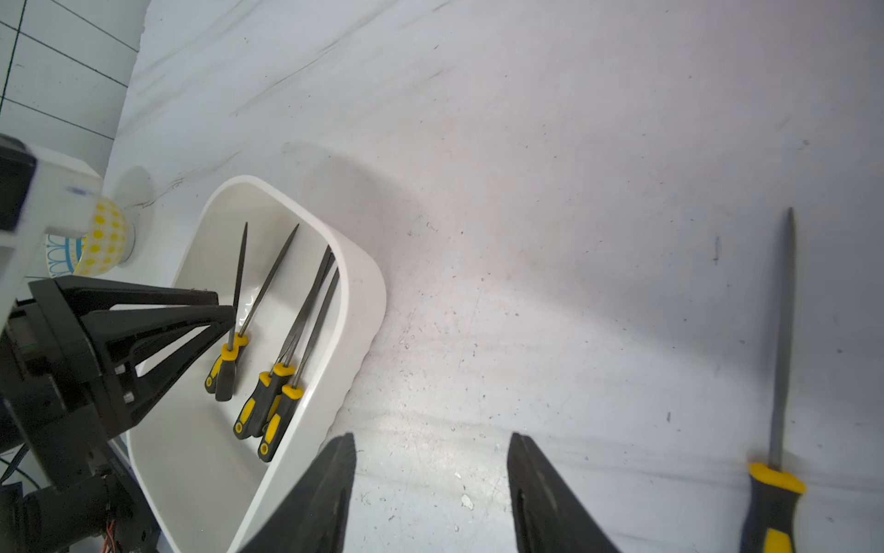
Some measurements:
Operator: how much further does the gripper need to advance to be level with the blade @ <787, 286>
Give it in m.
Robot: 0.074 metres
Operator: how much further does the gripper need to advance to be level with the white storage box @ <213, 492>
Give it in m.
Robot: 0.093 metres
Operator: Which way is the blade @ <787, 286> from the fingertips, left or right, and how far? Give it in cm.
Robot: Right by 17.5 centimetres
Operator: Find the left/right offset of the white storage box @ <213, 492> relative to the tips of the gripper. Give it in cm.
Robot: Left by 18.5 centimetres
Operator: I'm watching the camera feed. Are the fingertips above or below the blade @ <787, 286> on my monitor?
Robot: Below
